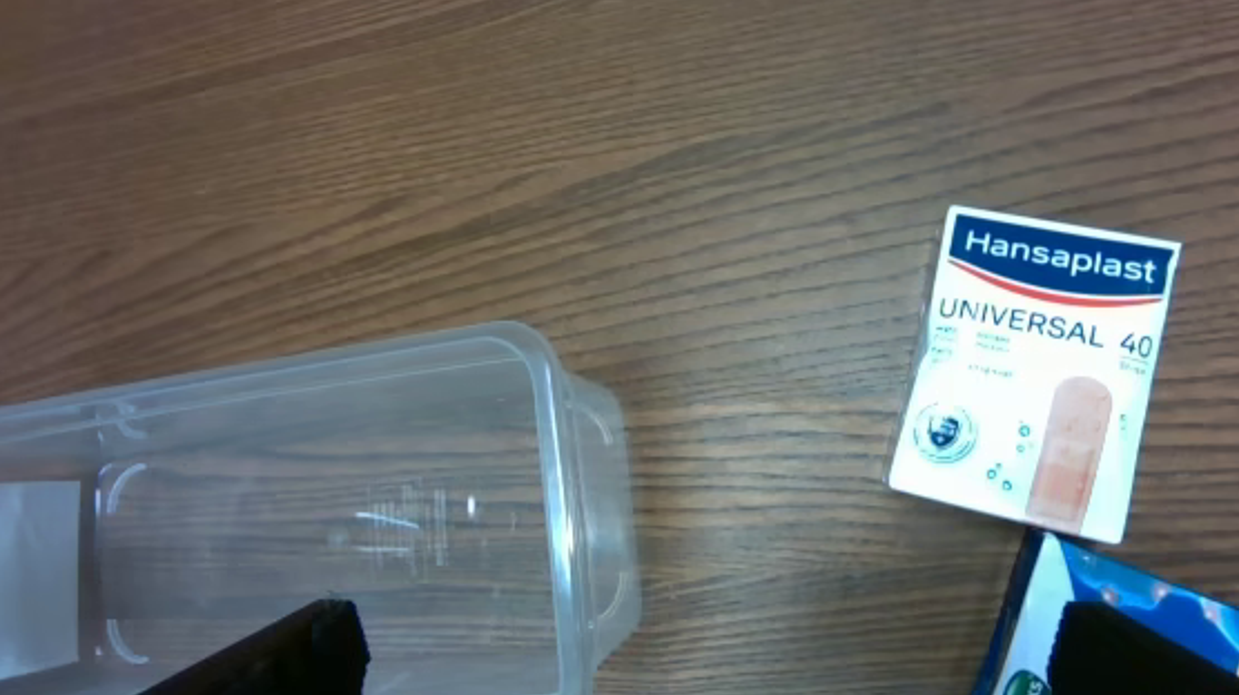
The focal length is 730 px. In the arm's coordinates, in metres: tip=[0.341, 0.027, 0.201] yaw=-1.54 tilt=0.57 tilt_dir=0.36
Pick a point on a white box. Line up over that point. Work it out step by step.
White box: pixel (1032, 368)
Going straight down, the gripper lands at: (803, 514)
Gap right in the picture ≈ 0.083 m
Gap up in the picture ≈ 0.055 m
Picture right, in the arm's axes = (cos(yaw), sin(yaw)) = (cos(-1.54), sin(-1.54)) = (0.031, -1.000)
Picture up, in the arm's axes = (-sin(yaw), cos(yaw)) = (1.000, 0.031)
Move = gap right × picture right + gap up × picture up = 0.083 × (0.031, -1.000) + 0.055 × (1.000, 0.031) = (0.058, -0.081) m
New position = tip + move = (0.341, 0.027) + (0.058, -0.081) = (0.399, -0.054) m
Length of the move = √(0.058² + (-0.081)²) = 0.100 m
Already lined up (within 0.02 m)? 0.100 ≥ 0.02, so no
